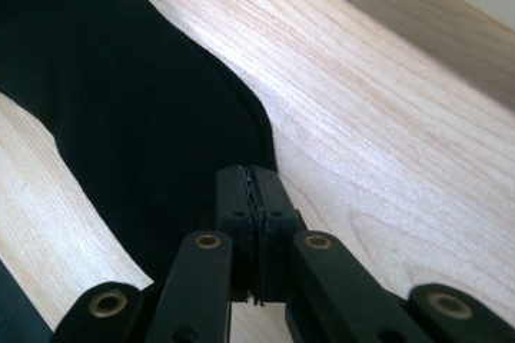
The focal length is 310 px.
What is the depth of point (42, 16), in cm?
16.1
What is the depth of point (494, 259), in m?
0.110
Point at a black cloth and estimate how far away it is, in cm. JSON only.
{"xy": [152, 116], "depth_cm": 13.3}
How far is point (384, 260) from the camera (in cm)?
11.8
